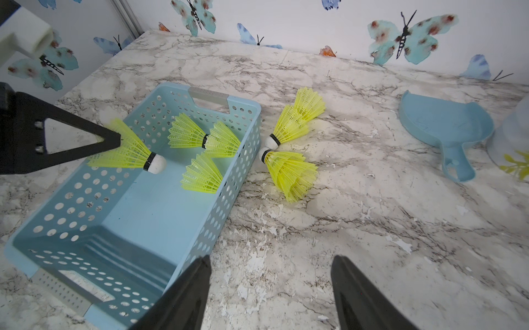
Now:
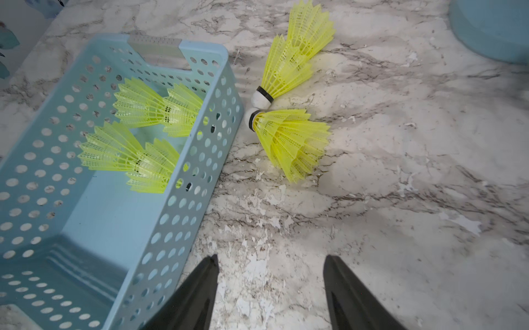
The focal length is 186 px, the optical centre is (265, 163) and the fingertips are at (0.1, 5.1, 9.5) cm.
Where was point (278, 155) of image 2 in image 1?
[281, 181]
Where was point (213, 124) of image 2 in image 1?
[245, 152]
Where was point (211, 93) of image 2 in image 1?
[249, 130]
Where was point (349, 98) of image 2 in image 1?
[332, 151]
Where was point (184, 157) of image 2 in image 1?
[226, 171]
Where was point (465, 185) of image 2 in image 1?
[403, 219]
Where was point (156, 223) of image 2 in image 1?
[206, 220]
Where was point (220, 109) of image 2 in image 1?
[249, 141]
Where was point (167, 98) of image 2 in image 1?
[213, 129]
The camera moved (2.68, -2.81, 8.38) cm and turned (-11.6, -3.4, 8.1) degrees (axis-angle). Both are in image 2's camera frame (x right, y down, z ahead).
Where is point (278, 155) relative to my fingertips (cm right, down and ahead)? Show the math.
Same point in image 1: (281, 181)
Lens distortion: small, but non-square pixels can throw off triangulation
Depth by eye ≈ 18.3 cm
Right of the camera = (x − centre x) × depth ÷ focal length = (278 − 265) × 18.3 ÷ 186 = 1.3 cm
Down from the camera = (y − centre y) × depth ÷ focal length = (155 − 163) × 18.3 ÷ 186 = -0.8 cm
Offset = (right, down, depth) − fingertips = (1.3, -0.8, 18.3) − (0.1, 5.1, 9.5) = (1.2, -5.9, 8.8) cm
Between the fingers? no
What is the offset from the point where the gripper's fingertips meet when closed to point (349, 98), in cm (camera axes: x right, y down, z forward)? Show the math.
Same point in image 1: (332, 151)
Lens distortion: small
Corrected for the turn = (332, 151) rotated by (11.6, 3.4, -8.1) degrees = (342, 101)
Shift in x = 342 − 349 = -7 px, too small to triangulate
Depth by eye ≈ 23.4 cm
Right of the camera ≈ 10.5 cm
Down from the camera ≈ -7.7 cm
Offset = (right, down, depth) − fingertips = (10.5, -7.7, 23.4) − (0.1, 5.1, 9.5) = (10.4, -12.8, 13.9) cm
Between the fingers? no
